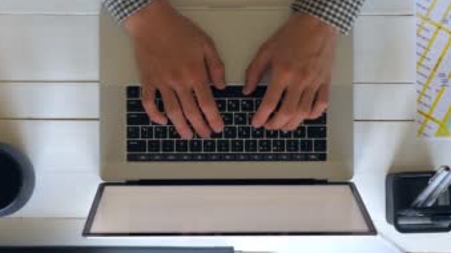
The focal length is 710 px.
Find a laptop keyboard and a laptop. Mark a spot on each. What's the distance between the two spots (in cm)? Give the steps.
Laptop keyboard: pixel (222, 141), depth ≈ 95.9 cm
Laptop: pixel (230, 157), depth ≈ 95.5 cm
Offset across the image ≈ 2.4 cm
Depth offset = 95.9 − 95.5 = 0.4 cm
Straight-line distance = √(offset across the image² + depth offset²) = √(2.4² + 0.4²) = 2.4 cm
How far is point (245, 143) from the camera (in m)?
0.96
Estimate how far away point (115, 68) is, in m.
0.98
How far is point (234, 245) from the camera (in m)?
1.02
